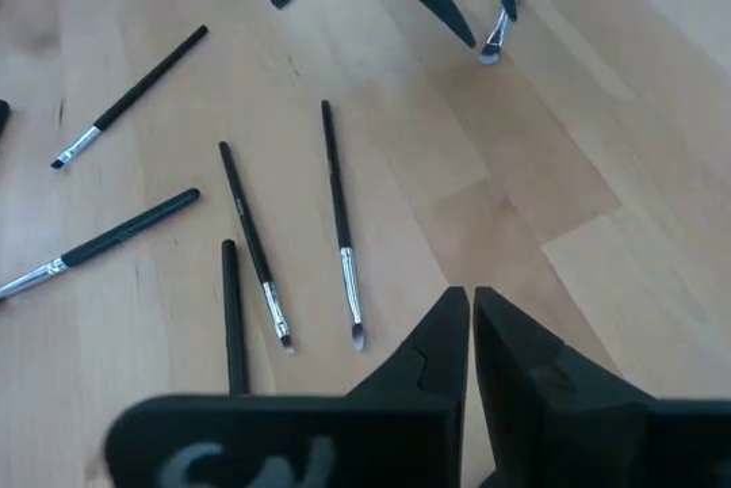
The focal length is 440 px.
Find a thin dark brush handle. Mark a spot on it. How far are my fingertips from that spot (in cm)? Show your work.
Where the fingertips would meet: pixel (471, 319), depth ≈ 10.9 cm
Thin dark brush handle: pixel (152, 216), depth ≈ 25.1 cm
Forward = object depth - fingertip depth = 25.1 - 10.9 = 14.2 cm
Right of the fingertips ≈ -17.0 cm
Down from the fingertips ≈ -3.5 cm
Total distance = √(forward² + right² + down²) = √(14.2² + (-17.0)² + (-3.5)²) = 22.4 cm
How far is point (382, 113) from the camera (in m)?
0.27
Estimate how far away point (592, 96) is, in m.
0.25
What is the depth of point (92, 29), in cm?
35.1
